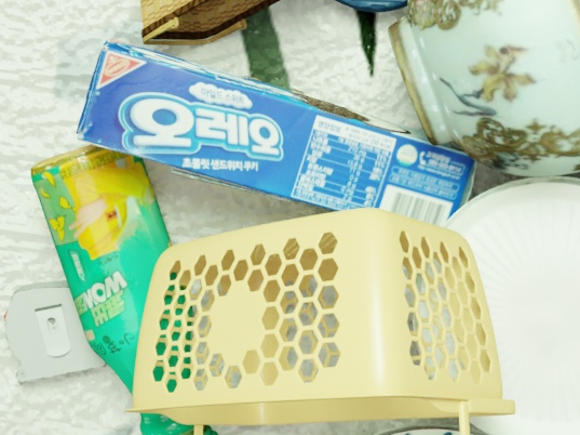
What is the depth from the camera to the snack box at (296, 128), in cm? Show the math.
Edge pixels: (87, 88), (468, 199)
Actual size across the view ≈ 23.1 cm
Apparent size = √((468 − 87)² + (199 − 88)²) = 397 px
Focal length ≈ 990 px
Depth = focal length × actual size / apparent size = 990 × 23.1 / 397 = 57.6 cm
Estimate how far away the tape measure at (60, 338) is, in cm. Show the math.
Edge pixels: (38, 283), (61, 375)
Actual size across the view ≈ 6.1 cm
Apparent size = √((61 − 38)² + (375 − 283)²) = 95 px
Depth = focal length × actual size / apparent size = 990 × 6.1 / 95 = 63.6 cm
